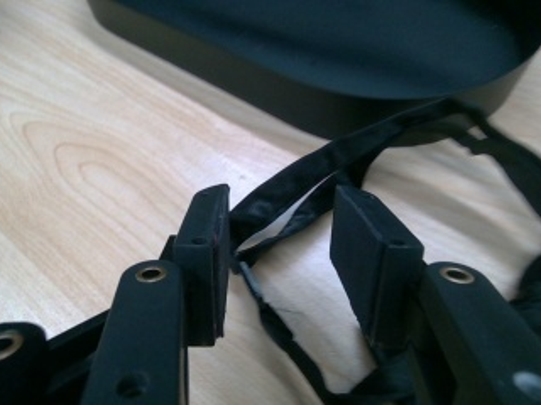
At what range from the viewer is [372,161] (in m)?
0.156

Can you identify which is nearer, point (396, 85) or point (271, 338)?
point (271, 338)

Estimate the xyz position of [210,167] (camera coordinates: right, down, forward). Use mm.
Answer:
(-28, -16, 170)

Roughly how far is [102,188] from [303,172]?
9.5 centimetres

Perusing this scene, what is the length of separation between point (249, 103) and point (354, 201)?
0.113 metres

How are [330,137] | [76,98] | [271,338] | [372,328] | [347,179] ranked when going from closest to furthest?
[372,328], [271,338], [347,179], [330,137], [76,98]

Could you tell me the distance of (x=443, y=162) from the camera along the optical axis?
6.51 inches

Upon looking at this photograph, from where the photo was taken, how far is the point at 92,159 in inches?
6.97

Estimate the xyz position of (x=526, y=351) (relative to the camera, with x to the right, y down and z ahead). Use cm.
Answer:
(3.6, 2.1, 5.4)

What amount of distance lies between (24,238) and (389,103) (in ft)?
0.539

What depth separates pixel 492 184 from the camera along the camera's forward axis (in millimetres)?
158

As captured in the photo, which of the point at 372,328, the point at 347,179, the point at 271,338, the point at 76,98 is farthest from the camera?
the point at 76,98

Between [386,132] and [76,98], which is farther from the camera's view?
[76,98]

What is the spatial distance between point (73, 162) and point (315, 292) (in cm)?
13.2

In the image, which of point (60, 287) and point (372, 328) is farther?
point (60, 287)

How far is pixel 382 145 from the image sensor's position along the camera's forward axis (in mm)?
150

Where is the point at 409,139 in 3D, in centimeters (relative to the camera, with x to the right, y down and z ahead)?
(6.1, -2.8, 16.6)

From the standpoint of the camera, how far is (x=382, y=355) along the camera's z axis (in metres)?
0.119

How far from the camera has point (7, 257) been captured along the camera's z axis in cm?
15.0

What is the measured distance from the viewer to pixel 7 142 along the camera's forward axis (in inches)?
7.34

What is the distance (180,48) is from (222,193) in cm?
12.7

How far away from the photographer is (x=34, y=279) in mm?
144
